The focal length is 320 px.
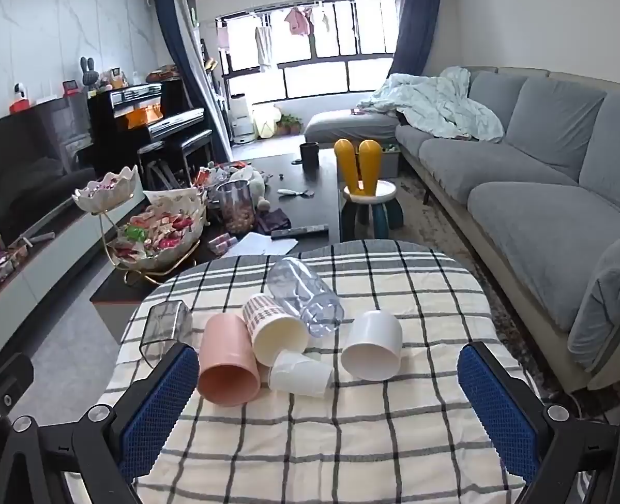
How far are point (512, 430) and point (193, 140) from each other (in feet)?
9.94

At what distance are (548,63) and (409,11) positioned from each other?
1.72m

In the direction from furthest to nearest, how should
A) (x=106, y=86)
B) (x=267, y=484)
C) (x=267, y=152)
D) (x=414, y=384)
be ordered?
(x=267, y=152) → (x=106, y=86) → (x=414, y=384) → (x=267, y=484)

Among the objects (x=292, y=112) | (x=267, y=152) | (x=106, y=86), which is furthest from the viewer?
(x=292, y=112)

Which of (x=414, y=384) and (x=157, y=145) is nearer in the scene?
(x=414, y=384)

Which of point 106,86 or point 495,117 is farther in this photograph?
point 106,86

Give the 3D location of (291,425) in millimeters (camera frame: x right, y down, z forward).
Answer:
(-22, 189, 314)

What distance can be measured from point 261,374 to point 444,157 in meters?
1.35

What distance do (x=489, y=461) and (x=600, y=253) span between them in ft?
2.22

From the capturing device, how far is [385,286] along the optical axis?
0.49 meters

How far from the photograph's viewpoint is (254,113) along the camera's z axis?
14.549ft

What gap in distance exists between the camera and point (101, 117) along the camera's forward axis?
76.09 inches

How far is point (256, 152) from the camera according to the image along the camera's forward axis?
370.4 centimetres

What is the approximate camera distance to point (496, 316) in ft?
3.29

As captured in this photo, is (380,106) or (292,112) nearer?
(380,106)

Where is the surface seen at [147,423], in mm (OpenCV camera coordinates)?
(-46, 47, 71)

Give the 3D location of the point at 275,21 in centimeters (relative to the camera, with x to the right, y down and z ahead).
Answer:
(-52.6, -316.8, 354.5)

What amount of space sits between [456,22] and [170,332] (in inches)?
145.35

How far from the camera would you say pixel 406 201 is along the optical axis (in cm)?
193.7

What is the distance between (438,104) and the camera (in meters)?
2.06

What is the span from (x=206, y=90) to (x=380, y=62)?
2.55m

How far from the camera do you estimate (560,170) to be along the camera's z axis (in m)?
1.14

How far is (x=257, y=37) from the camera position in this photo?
11.699ft
